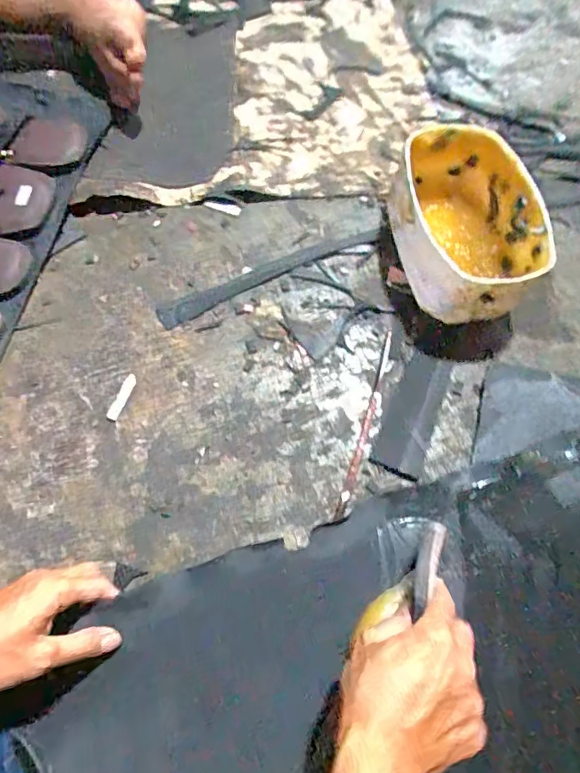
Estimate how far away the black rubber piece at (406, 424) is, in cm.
49.6
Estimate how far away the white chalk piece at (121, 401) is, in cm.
50.8
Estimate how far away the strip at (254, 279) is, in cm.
56.1
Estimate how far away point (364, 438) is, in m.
0.49
